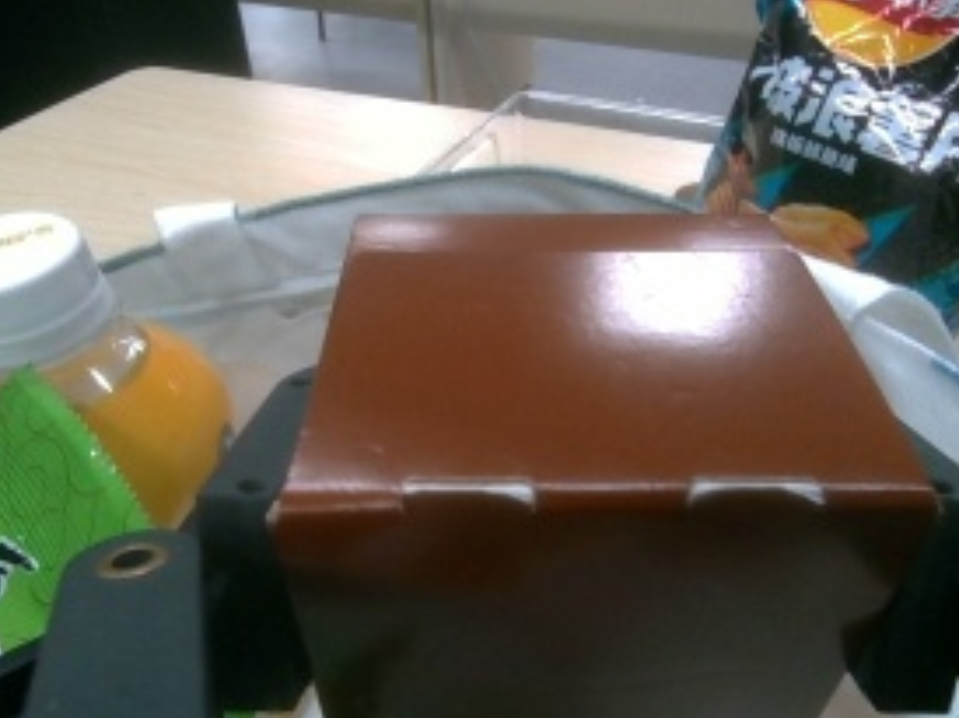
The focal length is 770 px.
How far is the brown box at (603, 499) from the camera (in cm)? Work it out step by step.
Physical size: about 5.5 cm
Edges: (281, 499), (932, 499)
Size in the image = 932 - 281 = 651 px
Distance = focal length * physical size / size in the image = 770 * 5.5 / 651 = 6.5 cm
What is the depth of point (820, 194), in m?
0.29
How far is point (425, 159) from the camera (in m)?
0.54
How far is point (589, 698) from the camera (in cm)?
8.1
